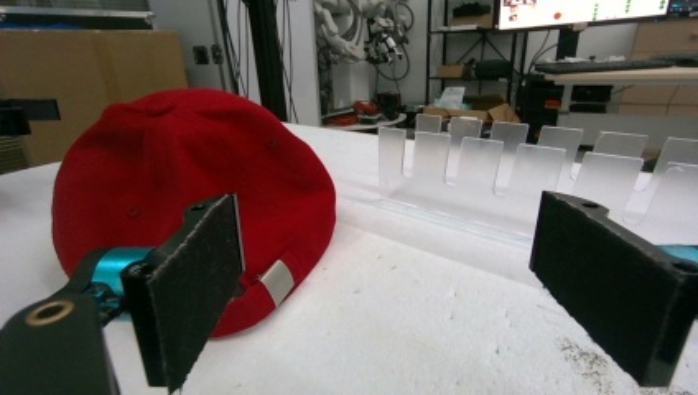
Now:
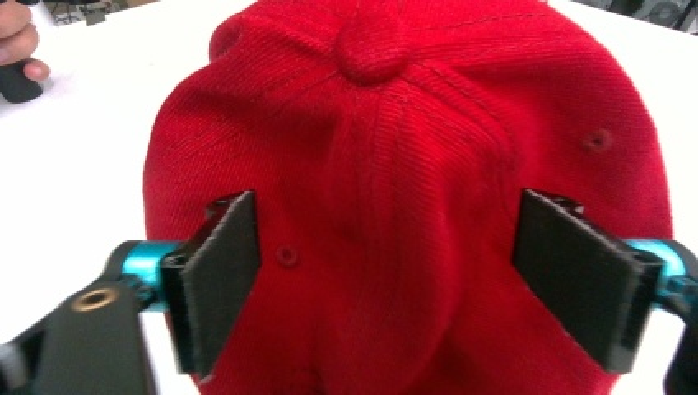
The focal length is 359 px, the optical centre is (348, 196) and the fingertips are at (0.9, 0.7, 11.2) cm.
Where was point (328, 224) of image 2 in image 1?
[147, 185]
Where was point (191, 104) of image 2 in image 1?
[86, 142]
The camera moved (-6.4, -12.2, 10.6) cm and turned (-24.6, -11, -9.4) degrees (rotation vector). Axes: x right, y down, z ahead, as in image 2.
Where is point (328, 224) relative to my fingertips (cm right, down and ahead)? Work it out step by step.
In image 1: (147, 185)
Lens distortion: small
Without the rotation = (147, 185) rotated by (24.6, 11, 9.4) degrees = (229, -3)
Shift in y = -3 - 224 = -227 px
Pixels from centre = -3 - 196 = -199 px
Depth = (focal length × move down - pixels from centre × move ahead) / shift = (359 × (-12.2) - (-199) × 10.6) / (-227) = (-4379.8 - (-2109.4)) / (-227) = -2270.4 / (-227) = 10.0 cm
Right of the camera = (x - centre x) × depth / focal length = (328 - 348) × 10.0 / 359 = -0.6 cm
Down from the camera = (y - centre y) × depth / focal length = (224 - 196) × 10.0 / 359 = 0.8 cm
Offset = (right, down, depth) - fingertips = (-0.6, 0.8, 10.0) - (0.9, 0.7, 11.2) = (-1.5, 0.1, -1.2) cm
Between the fingers? yes
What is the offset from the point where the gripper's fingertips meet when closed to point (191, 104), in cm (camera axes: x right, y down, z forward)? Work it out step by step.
In image 1: (86, 142)
Lens distortion: small
Without the rotation = (86, 142) rotated by (24.6, 11, 9.4) degrees = (168, -63)
Shift in y = -63 - 104 = -167 px
Pixels from centre = -63 - 196 = -259 px
Depth = (focal length × move down - pixels from centre × move ahead) / shift = (359 × (-12.2) - (-259) × 10.6) / (-167) = (-4379.8 - (-2745.4)) / (-167) = -1634.4 / (-167) = 9.8 cm
Right of the camera = (x - centre x) × depth / focal length = (191 - 348) × 9.8 / 359 = -4.3 cm
Down from the camera = (y - centre y) × depth / focal length = (104 - 196) × 9.8 / 359 = -2.5 cm
Offset = (right, down, depth) - fingertips = (-4.3, -2.5, 9.8) - (0.9, 0.7, 11.2) = (-5.2, -3.2, -1.4) cm
Between the fingers? no
